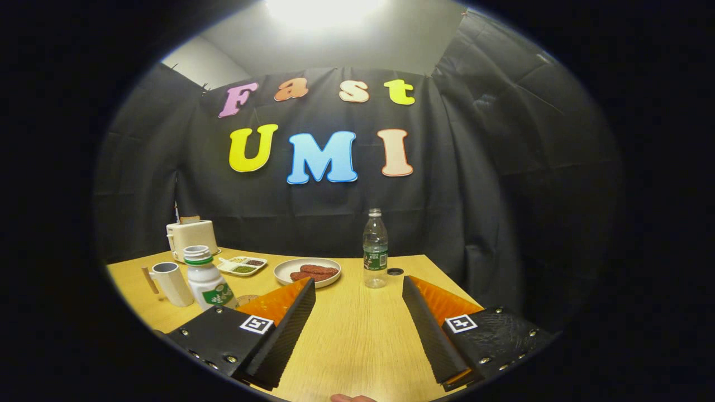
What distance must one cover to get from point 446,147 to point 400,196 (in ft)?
1.30

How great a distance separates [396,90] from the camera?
91.3cm

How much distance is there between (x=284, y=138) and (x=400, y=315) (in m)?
1.01

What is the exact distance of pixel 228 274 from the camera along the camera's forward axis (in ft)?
1.41

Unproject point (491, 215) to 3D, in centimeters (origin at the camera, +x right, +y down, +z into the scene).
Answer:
(56.6, 3.8, 65.3)

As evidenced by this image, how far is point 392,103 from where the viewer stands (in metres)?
0.91

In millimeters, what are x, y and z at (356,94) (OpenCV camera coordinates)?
(-31, -781, 898)

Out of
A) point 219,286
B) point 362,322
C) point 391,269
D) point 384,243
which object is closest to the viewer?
point 219,286

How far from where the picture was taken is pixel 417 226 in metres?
0.89

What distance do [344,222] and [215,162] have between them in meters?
0.92

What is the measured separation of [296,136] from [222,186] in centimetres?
55.2

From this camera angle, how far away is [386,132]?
900 millimetres

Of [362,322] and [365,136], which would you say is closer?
[362,322]

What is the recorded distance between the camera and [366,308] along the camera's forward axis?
333 mm

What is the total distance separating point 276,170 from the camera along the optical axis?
86.2 cm

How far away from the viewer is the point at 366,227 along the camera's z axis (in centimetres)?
44.0

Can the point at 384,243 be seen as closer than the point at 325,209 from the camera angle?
Yes
